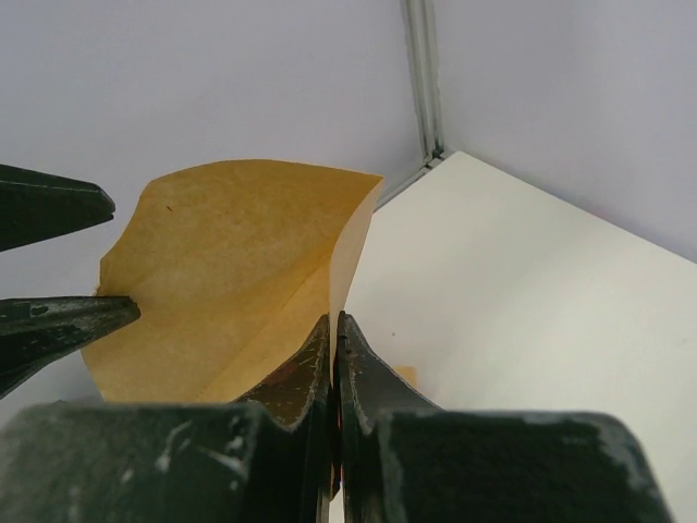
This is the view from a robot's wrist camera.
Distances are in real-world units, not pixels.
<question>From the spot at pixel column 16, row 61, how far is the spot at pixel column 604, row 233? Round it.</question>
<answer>The distance of the spot at pixel column 16, row 61 from the spot at pixel column 604, row 233 is about 69 centimeters.</answer>
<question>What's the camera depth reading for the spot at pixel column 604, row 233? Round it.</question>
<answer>Looking through the camera, the spot at pixel column 604, row 233 is about 57 centimeters away.</answer>
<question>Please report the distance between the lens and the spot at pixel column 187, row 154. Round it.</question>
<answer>The depth at the spot at pixel column 187, row 154 is 53 centimeters.</answer>
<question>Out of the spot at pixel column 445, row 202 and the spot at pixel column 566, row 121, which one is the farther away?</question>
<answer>From the camera's viewpoint, the farther of the spot at pixel column 445, row 202 and the spot at pixel column 566, row 121 is the spot at pixel column 445, row 202.</answer>
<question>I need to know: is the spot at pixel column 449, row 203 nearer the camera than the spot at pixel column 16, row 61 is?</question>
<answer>No</answer>
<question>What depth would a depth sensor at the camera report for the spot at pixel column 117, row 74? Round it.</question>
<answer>The spot at pixel column 117, row 74 appears at a camera distance of 44 centimeters.</answer>
